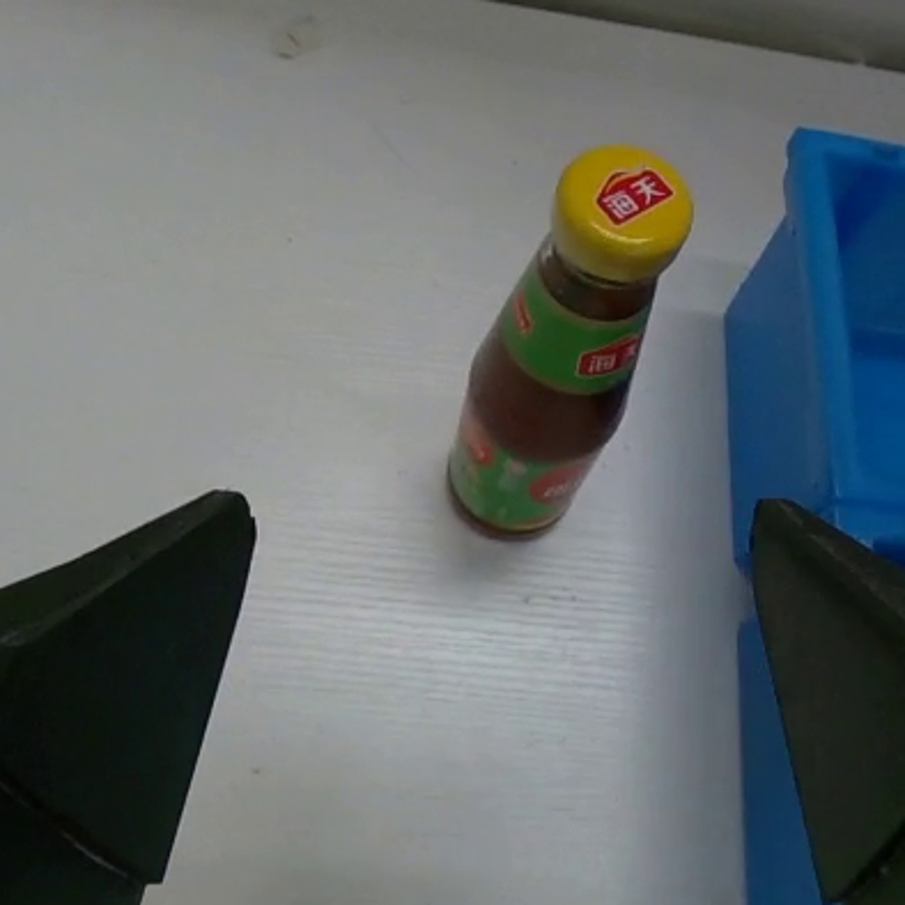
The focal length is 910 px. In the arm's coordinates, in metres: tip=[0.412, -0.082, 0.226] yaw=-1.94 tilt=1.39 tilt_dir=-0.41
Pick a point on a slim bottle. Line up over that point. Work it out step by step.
Slim bottle: at (557, 354)
Spot straight below the gripper: (399, 729)
Error right in the picture ≈ 0.027 m
Error up in the picture ≈ 0.076 m
Picture right, in the arm's axes = (cos(yaw), sin(yaw)) = (cos(-1.94), sin(-1.94)) = (-0.361, -0.933)
Picture up, in the arm's axes = (-sin(yaw), cos(yaw)) = (0.933, -0.361)
Move = error right × picture right + error up × picture up = 0.027 × (-0.361, -0.933) + 0.076 × (0.933, -0.361) = (0.061, -0.053) m
Target = tip + move = (0.412, -0.082) + (0.061, -0.053) = (0.473, -0.135) m
Length of the move = √(0.061² + (-0.053)²) = 0.081 m
Lined up before the move (within 0.02 m)? 0.081 ≥ 0.02, so no
